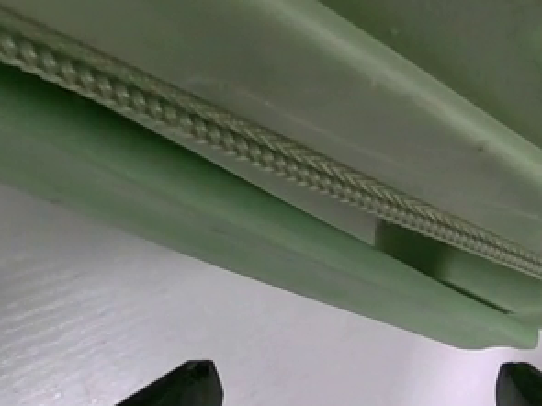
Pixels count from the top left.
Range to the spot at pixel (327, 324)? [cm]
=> 25.1
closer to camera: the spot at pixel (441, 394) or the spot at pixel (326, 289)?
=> spot at pixel (326, 289)
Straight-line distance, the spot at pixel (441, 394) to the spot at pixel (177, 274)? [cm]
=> 14.2
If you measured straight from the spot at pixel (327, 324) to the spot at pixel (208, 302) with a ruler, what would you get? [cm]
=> 5.2
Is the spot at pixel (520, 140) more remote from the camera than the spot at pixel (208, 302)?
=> no
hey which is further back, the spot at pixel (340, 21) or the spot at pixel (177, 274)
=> spot at pixel (177, 274)
